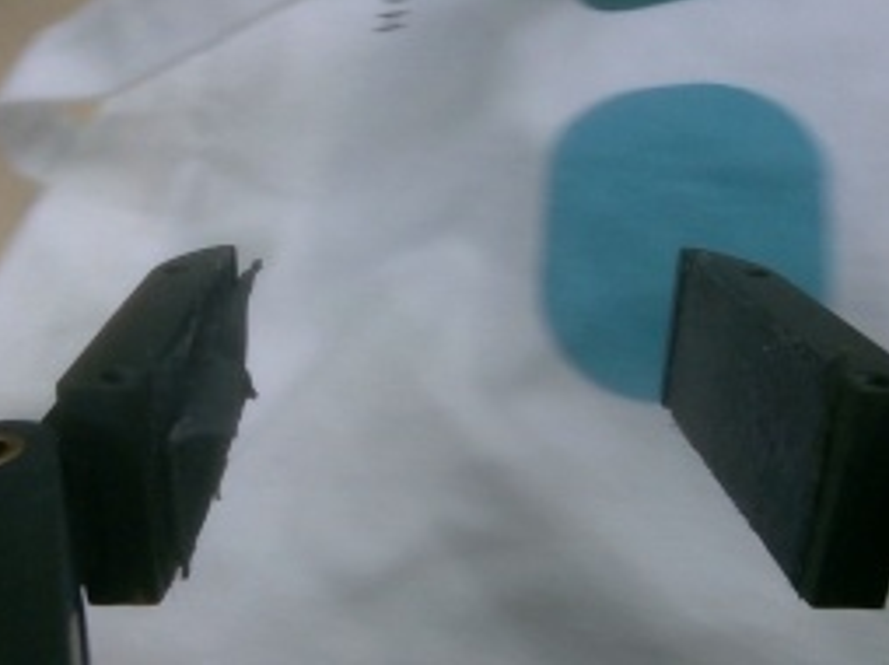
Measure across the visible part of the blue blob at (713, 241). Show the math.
Physical size ≈ 6.1 cm
Endpoints: (544, 241), (824, 241)
Size in the image = 824 − 544 = 280 px
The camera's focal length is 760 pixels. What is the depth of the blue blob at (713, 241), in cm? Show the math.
Distance = focal length × physical size / size in the image = 760 × 6.1 / 280 = 16.6 cm
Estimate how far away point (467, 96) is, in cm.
20.0
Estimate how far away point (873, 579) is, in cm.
7.2
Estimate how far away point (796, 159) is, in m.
0.18
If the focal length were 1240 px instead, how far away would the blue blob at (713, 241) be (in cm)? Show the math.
Distance = focal length × physical size / size in the image = 1240 × 6.1 / 280 = 27.0 cm
